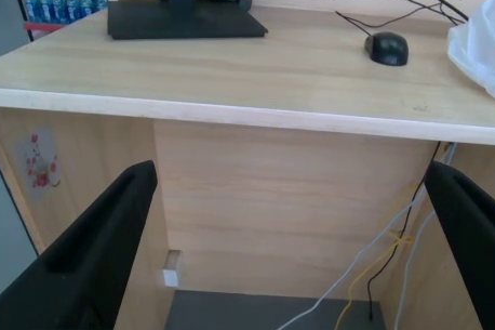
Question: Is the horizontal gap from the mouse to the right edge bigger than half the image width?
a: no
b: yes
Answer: a: no

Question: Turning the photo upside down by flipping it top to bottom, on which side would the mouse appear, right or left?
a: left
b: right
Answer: b: right

